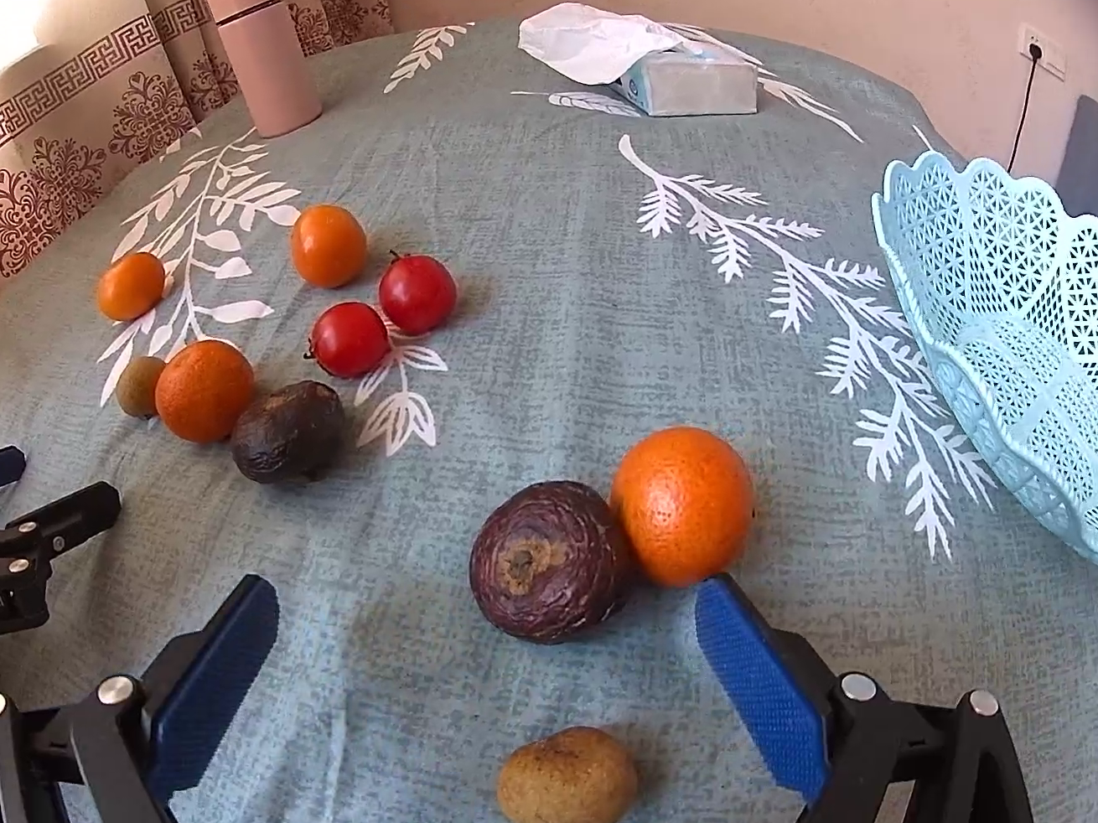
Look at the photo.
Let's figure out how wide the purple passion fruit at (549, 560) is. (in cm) About 3.9 cm.
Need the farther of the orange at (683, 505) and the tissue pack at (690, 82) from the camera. The tissue pack.
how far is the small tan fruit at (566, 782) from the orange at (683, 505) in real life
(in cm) About 6.3 cm.
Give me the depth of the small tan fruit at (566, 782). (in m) About 0.081 m.
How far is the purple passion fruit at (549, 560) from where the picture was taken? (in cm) About 11.4 cm.
